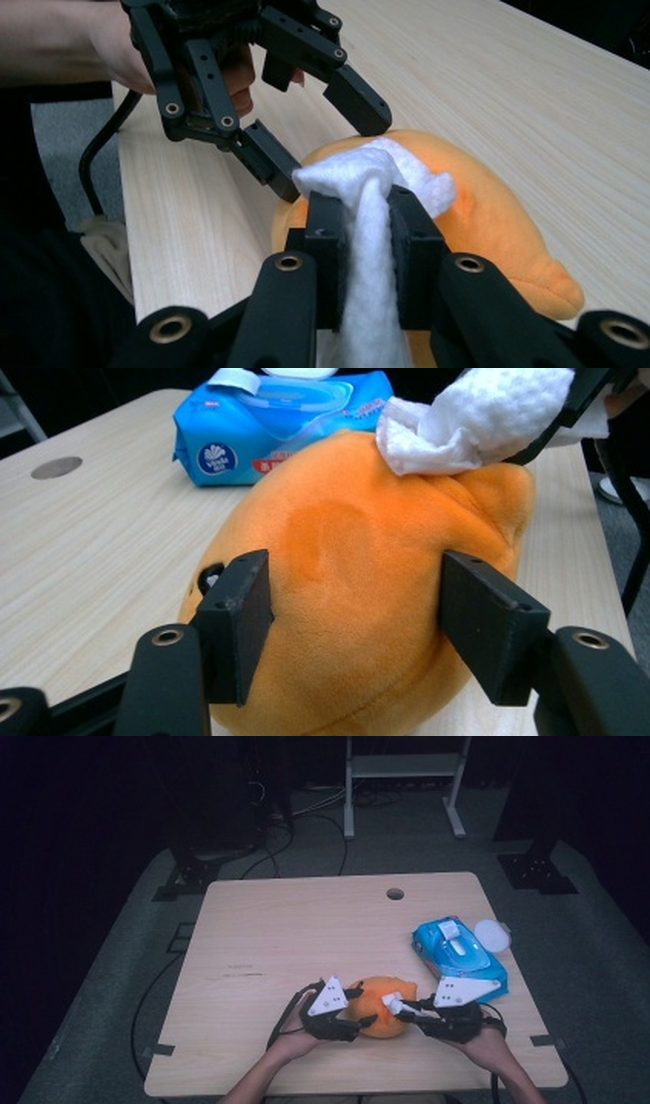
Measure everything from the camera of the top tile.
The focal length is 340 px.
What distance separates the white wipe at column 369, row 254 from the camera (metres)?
0.082 m
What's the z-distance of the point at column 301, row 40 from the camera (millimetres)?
175 mm
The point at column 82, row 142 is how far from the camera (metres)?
1.278 m
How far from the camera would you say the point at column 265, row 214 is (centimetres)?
25.3 cm
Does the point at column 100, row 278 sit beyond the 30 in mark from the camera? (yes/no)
no
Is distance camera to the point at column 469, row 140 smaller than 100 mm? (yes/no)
no
